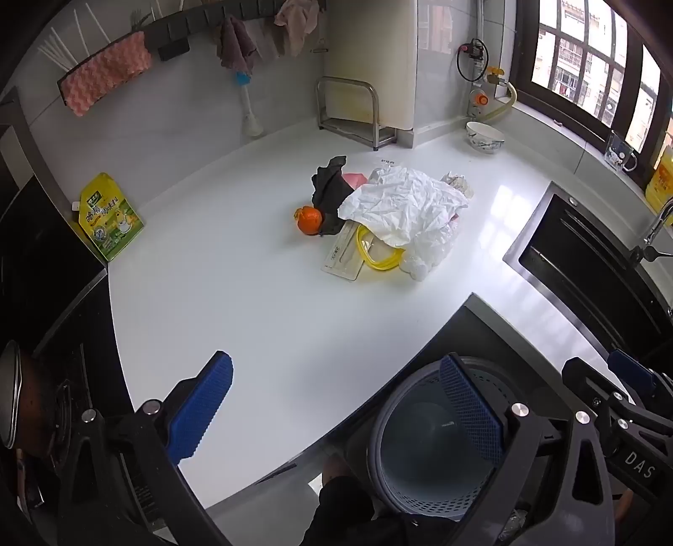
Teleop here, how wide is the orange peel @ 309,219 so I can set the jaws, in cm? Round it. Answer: My estimate is 5 centimetres.
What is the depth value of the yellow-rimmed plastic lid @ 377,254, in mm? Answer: Roughly 375 millimetres from the viewpoint.
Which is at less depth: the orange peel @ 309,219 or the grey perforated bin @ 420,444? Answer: Should be the orange peel.
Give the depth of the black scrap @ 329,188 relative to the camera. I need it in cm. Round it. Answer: About 39 centimetres from the camera.
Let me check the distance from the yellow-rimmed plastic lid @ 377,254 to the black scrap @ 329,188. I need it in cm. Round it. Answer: I'd say 13 centimetres.
